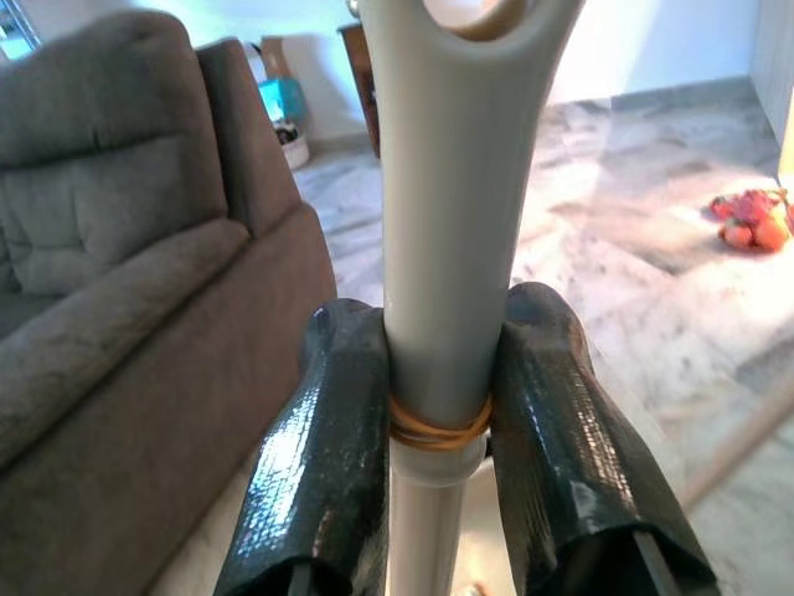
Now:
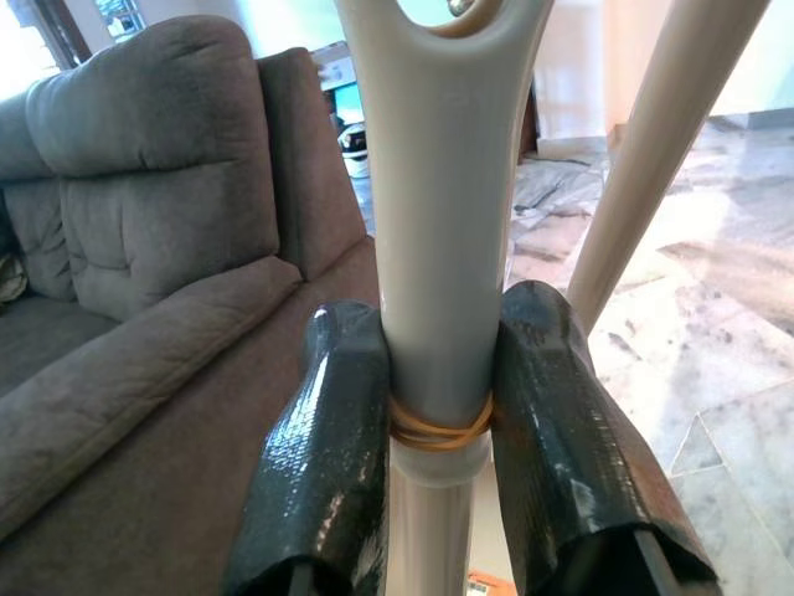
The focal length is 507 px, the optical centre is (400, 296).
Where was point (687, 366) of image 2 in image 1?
[574, 293]
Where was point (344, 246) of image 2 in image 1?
[283, 209]
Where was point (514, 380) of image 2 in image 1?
on the gripper
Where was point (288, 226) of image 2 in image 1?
[235, 191]
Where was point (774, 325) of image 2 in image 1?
[635, 256]
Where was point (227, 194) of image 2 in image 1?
[181, 163]
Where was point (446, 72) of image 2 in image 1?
moved
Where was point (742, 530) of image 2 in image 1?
[615, 397]
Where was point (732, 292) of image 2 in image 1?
[604, 236]
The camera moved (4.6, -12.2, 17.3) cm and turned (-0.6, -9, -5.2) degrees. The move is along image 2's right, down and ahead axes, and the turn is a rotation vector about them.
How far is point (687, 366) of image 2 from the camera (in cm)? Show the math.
Same point in image 1: (574, 293)
Lens distortion: small
Corrected for the turn = (574, 293) rotated by (0.6, 9, 5.2) degrees = (669, 308)
Shift in y = 308 − 366 = -58 px
Pixels from centre = 308 − 296 = 12 px
Depth = (focal length × move down − pixels from centre × move ahead) ÷ shift = (507 × (-12.2) − 12 × 17.3) ÷ (-58) = (-6185.4 − 207.6) ÷ (-58) = -6393 ÷ (-58) = 110.2 cm
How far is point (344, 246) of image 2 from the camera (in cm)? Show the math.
Same point in image 1: (283, 209)
Lens distortion: small
Corrected for the turn = (283, 209) rotated by (0.6, 9, 5.2) degrees = (373, 199)
Shift in y = 199 − 246 = -47 px
Pixels from centre = 199 − 296 = -97 px
Depth = (focal length × move down − pixels from centre × move ahead) ÷ shift = (507 × (-12.2) − (-97) × 17.3) ÷ (-47) = (-6185.4 − (-1678.1)) ÷ (-47) = -4507.3 ÷ (-47) = 95.9 cm
